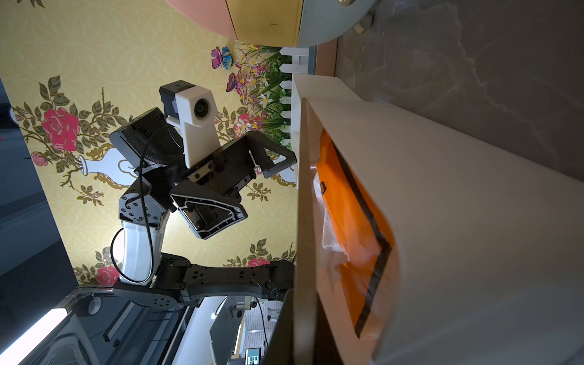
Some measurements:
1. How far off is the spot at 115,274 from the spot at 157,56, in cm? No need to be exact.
78
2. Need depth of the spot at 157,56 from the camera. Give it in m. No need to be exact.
0.60
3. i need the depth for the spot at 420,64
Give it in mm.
181
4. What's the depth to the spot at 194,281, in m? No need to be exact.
0.50
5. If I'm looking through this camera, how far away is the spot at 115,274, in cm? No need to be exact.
81
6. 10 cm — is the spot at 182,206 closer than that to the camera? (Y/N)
N.
